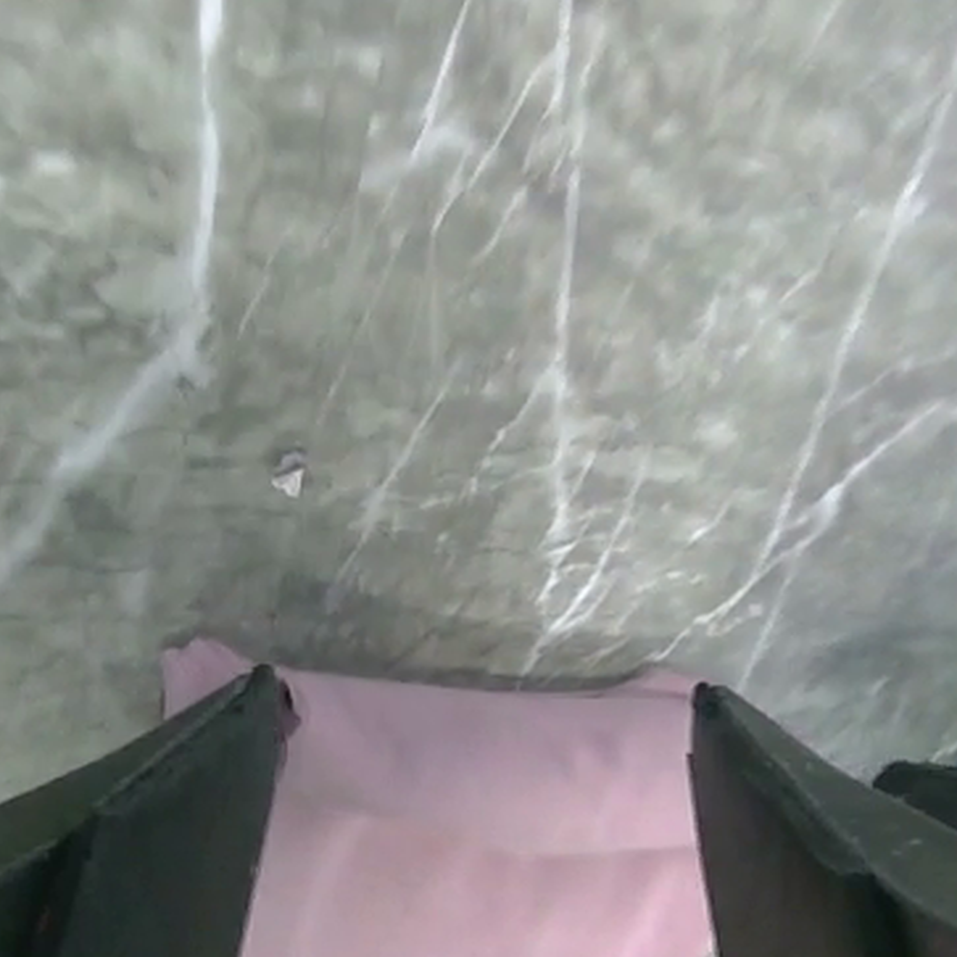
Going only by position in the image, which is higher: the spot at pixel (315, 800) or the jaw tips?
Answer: In the image, the jaw tips appear higher than the spot at pixel (315, 800).
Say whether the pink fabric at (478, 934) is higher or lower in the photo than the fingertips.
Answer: The pink fabric at (478, 934) is lower in the photo.
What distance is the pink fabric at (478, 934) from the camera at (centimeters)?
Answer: Its depth is about 31 cm.
